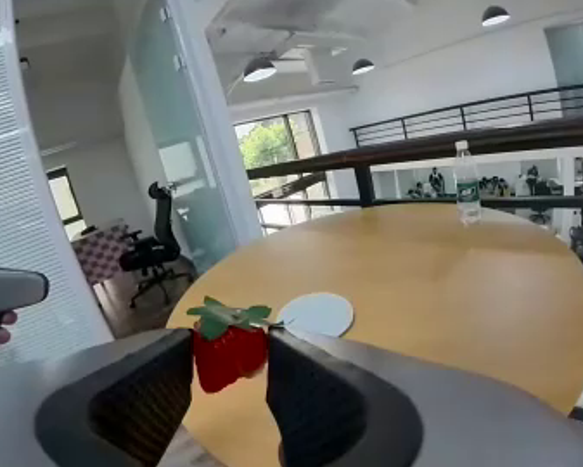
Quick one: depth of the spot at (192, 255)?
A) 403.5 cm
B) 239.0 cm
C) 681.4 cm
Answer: B
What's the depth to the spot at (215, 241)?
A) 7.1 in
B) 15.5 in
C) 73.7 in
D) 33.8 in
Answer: C
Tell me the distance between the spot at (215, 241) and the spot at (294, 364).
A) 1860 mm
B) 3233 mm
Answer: A
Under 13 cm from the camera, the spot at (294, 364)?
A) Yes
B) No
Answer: A
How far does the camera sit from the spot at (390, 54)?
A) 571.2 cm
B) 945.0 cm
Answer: A
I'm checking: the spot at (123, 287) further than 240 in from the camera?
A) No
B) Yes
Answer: A
